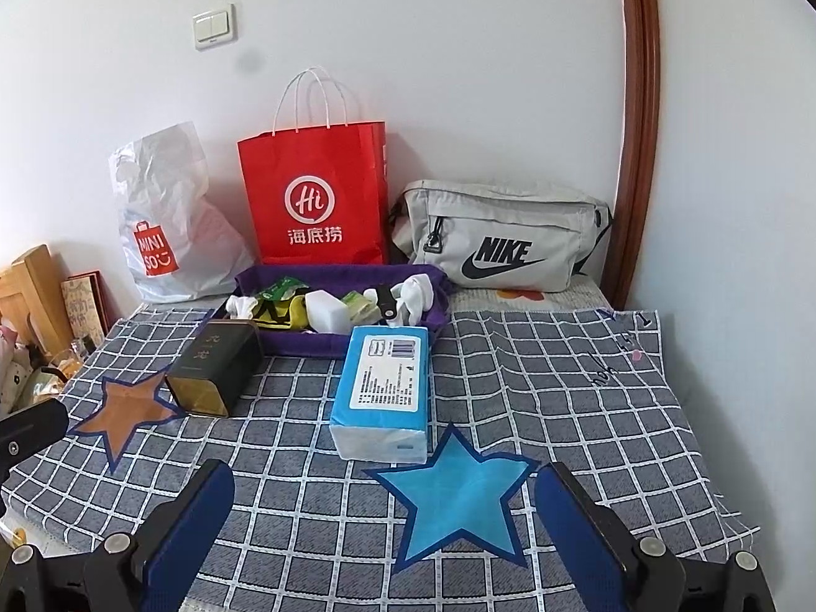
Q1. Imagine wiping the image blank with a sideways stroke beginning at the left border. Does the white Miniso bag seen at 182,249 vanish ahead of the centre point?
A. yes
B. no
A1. A

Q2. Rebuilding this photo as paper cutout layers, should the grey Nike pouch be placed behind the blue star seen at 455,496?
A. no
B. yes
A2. B

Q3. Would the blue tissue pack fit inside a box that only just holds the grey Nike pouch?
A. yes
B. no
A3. A

